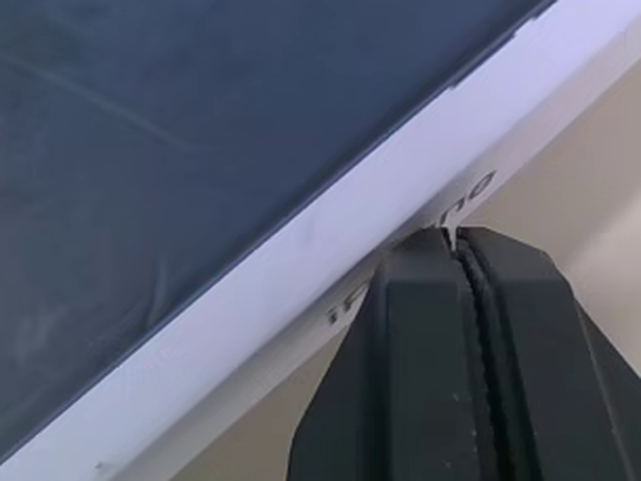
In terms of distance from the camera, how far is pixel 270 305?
86mm

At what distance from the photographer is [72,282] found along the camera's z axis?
8.8 cm

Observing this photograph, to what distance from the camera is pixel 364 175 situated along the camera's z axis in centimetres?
8.9

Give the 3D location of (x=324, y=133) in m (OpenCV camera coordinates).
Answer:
(0.001, -0.012, 0.090)

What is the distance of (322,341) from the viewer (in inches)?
4.01

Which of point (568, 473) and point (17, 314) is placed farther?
point (17, 314)

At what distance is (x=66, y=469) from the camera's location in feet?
0.272

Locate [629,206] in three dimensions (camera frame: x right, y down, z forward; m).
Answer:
(0.047, -0.005, 0.123)

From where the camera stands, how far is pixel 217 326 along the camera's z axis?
0.281 ft

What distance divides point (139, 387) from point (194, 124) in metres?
0.028

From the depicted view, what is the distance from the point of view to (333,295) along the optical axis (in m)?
0.090

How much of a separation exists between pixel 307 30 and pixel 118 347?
0.040m

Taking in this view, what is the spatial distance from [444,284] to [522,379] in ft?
0.044

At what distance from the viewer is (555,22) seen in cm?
9.2

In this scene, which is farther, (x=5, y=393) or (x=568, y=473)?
(x=5, y=393)

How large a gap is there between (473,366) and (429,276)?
0.039 feet

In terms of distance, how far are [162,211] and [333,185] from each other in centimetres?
1.8

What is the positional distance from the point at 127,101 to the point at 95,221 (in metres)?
0.014

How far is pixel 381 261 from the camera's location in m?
0.086

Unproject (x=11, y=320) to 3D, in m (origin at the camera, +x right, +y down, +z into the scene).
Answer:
(-0.031, 0.008, 0.087)
